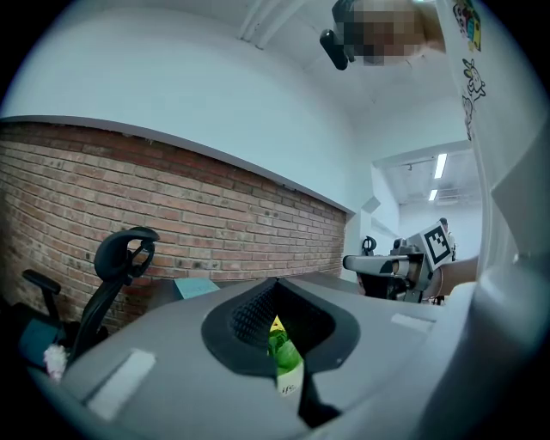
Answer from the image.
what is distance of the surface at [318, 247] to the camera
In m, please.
about 1.152 meters
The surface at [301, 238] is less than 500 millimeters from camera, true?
no
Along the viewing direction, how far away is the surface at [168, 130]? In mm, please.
about 407 millimeters
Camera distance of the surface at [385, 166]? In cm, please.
about 138.2 centimeters
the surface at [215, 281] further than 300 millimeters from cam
yes
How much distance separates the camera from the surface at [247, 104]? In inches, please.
about 24.7 inches
